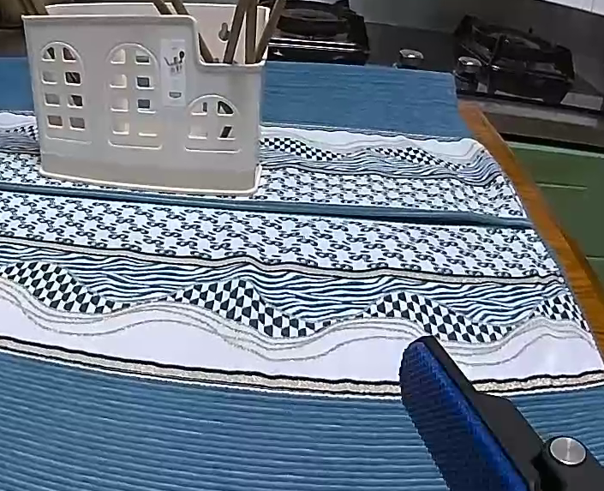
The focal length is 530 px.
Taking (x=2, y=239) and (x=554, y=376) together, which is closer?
(x=554, y=376)

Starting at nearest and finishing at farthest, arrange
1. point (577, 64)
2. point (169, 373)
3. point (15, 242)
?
point (169, 373) < point (15, 242) < point (577, 64)

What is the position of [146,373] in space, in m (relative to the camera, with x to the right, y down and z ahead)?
(-0.083, 0.072, 0.276)

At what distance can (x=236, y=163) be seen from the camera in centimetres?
41.0

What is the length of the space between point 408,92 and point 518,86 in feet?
1.159

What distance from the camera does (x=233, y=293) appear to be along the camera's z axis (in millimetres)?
333

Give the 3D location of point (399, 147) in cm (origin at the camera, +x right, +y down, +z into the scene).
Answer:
(10.3, -9.7, 53.2)

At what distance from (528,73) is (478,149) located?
502mm

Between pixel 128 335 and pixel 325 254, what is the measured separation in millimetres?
151

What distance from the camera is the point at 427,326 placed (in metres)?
0.332

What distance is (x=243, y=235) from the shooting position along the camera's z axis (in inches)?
15.15

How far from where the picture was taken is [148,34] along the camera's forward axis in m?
0.345

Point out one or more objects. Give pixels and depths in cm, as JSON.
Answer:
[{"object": "gas stove", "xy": [521, 67], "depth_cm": 91.0}]

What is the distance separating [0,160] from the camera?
1.417 ft

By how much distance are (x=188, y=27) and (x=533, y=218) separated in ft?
1.118

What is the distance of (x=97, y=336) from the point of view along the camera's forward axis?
0.956ft

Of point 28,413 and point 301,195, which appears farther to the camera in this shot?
point 301,195

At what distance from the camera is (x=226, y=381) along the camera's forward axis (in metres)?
0.280
